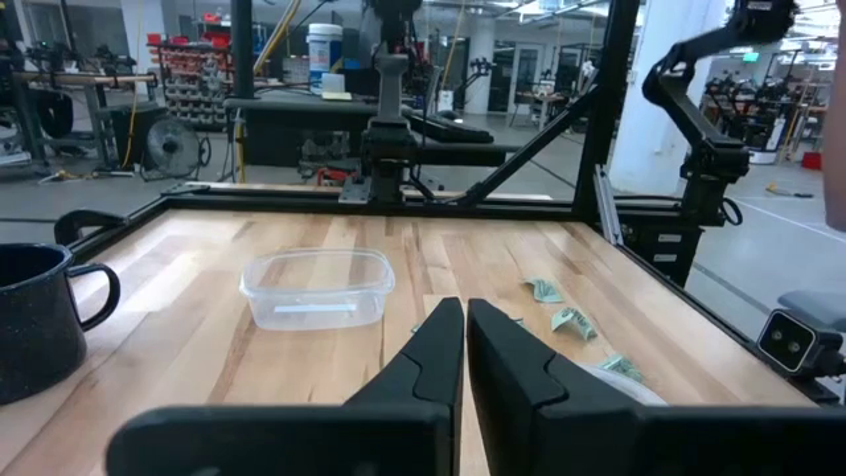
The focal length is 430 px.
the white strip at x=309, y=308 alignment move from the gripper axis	120 mm left; 139 mm down.
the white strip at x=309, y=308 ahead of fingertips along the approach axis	256 mm.
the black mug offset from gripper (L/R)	293 mm left.
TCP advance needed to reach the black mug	174 mm.
